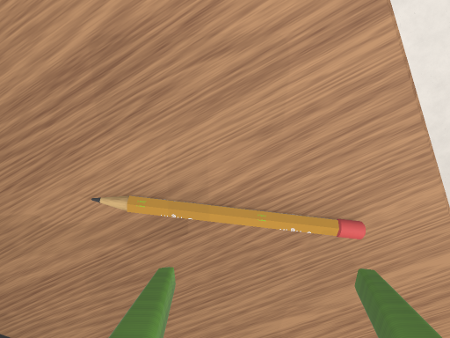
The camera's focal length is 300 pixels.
- do i go right to grab the spot at (138, 66)?
A: No
B: Yes
- A
- Question for the scene: gripper goes 0.02m ahead in its facing direction — is the pencil still beyond it?
A: No
B: Yes
- B
- how much do we shift the wrist sideways to center the fingers on the pencil
(Unit: m)
- 0.009m to the left
- Check the wrist cam and decide if the hand goes up or down to aim at the spot at (58, 331).
A: up
B: down
- B
- How far must the arm move sideways so the gripper is aligned with the spot at (58, 331)?
A: 0.116m to the left
B: 0.116m to the right
- A
- In the direction the gripper is pointing, how far off is the spot at (188, 72)?
A: 0.147m
B: 0.040m
C: 0.021m
D: 0.076m
- B
- Relative to my fingertips, how far to the side is the spot at (188, 72)?
A: 0.028m to the left
B: 0.028m to the right
- A
